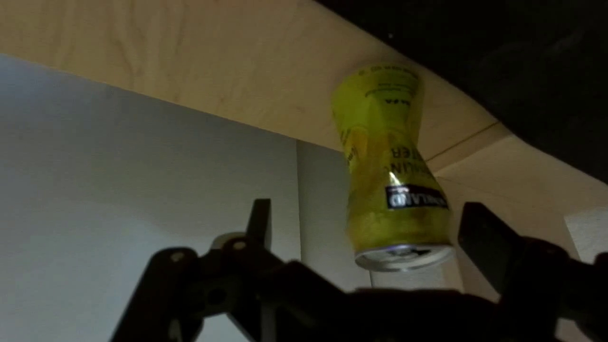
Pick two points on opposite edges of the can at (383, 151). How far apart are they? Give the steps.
Physical size ≈ 12.3 cm
Opposite edges: (365, 68), (409, 269)
Size in pixels = √((409 − 365)² + (269 − 68)²) = 206 px
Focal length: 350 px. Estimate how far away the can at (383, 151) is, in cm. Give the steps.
Depth = focal length × physical size ÷ size in pixels = 350 × 12.3 ÷ 206 = 20.9 cm
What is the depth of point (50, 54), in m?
0.21
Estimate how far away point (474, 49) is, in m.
0.22
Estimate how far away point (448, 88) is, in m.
0.26
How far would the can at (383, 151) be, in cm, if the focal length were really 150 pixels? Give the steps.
Depth = focal length × physical size ÷ size in pixels = 150 × 12.3 ÷ 206 = 9.0 cm
